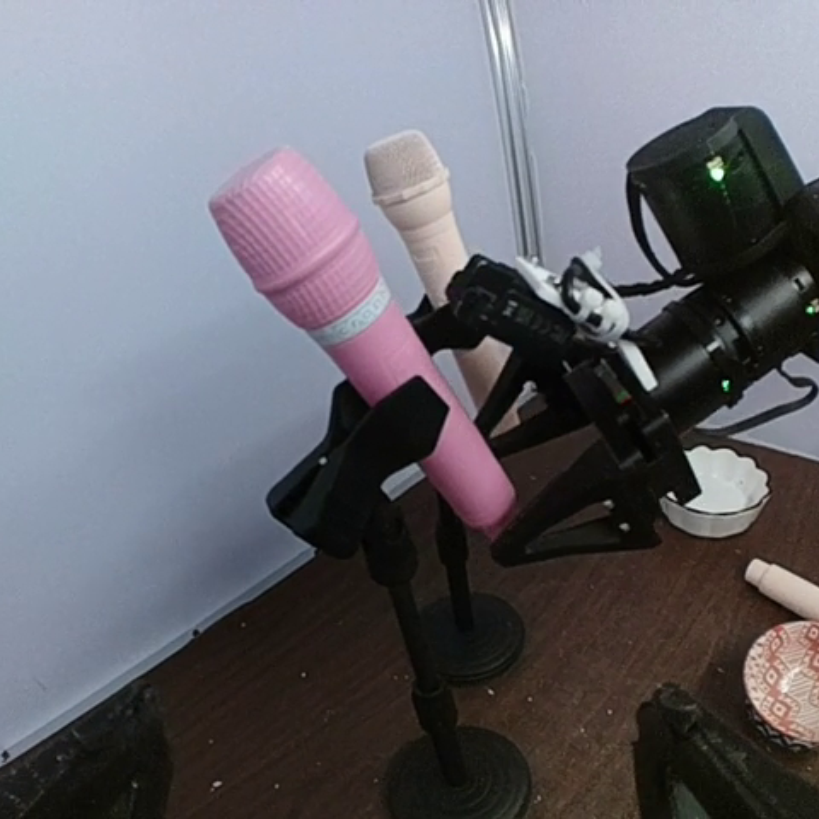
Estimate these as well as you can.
(1) Moving the cream microphone seen at column 406, row 171 so it sits at the pink microphone seen at column 285, row 222: farther from the camera, or closer to the camera?
Solution: closer
(2) Which lateral side of the pink microphone seen at column 285, row 222, as seen in the photo, are the fingertips on?
Solution: right
